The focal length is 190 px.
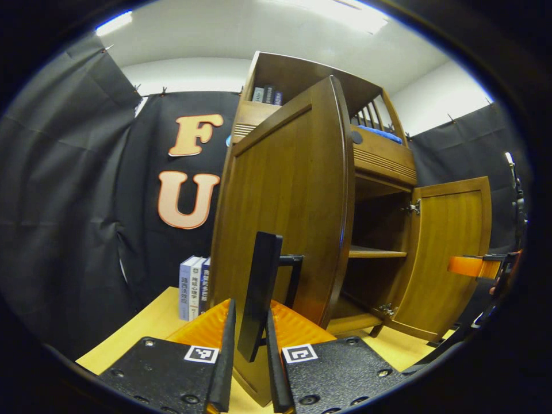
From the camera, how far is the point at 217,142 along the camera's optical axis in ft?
2.746

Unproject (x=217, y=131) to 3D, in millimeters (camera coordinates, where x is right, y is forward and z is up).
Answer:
(-293, 846, 446)

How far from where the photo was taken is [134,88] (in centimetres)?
67.7

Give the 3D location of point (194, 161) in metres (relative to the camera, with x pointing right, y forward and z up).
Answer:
(-0.392, 0.804, 0.256)

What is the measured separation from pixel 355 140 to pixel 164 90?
1240 millimetres

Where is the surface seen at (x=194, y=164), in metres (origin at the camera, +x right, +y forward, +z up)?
(-0.389, 0.802, 0.235)

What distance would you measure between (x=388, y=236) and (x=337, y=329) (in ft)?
1.259

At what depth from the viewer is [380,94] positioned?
57.7 cm

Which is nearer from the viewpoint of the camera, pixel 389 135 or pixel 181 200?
pixel 389 135

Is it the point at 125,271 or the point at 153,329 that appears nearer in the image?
the point at 153,329

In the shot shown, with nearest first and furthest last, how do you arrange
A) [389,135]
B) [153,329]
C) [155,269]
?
1. [153,329]
2. [389,135]
3. [155,269]

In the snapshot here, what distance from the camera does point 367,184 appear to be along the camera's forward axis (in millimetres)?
471

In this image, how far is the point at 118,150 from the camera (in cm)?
66.0

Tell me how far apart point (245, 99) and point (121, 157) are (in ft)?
2.583

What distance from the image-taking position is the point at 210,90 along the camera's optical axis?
0.913 metres

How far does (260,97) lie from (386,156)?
49.4 cm

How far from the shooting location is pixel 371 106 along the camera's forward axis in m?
0.675

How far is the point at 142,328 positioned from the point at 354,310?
2.248ft

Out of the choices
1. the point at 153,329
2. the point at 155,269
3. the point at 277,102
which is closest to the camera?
the point at 153,329

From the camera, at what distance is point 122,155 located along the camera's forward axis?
0.690m

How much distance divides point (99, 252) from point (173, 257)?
391 millimetres

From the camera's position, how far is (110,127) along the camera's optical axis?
586mm
